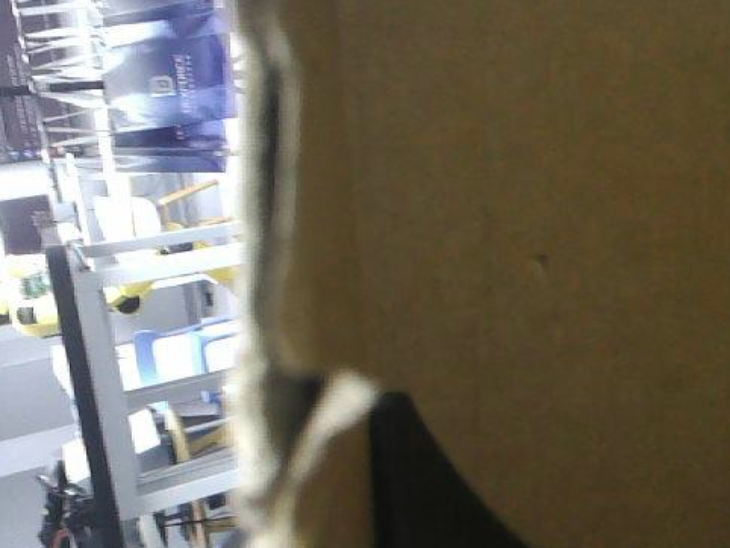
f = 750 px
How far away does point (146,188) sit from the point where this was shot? The z-distance from the camera to point (146,188) is 316.4 centimeters.
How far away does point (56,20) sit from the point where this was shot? The z-distance from the camera to point (56,20) is 308.2 centimeters.
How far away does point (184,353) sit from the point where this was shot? The z-distance from the camera to point (184,353) is 319.0 centimeters.
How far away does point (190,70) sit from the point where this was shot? The z-distance from the camera to point (190,70) is 211.9 centimeters.
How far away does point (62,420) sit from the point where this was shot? The z-distance from the camera to point (62,420) is 378.9 centimeters.
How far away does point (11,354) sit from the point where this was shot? The z-distance from the camera to point (11,354) is 362.7 centimeters.
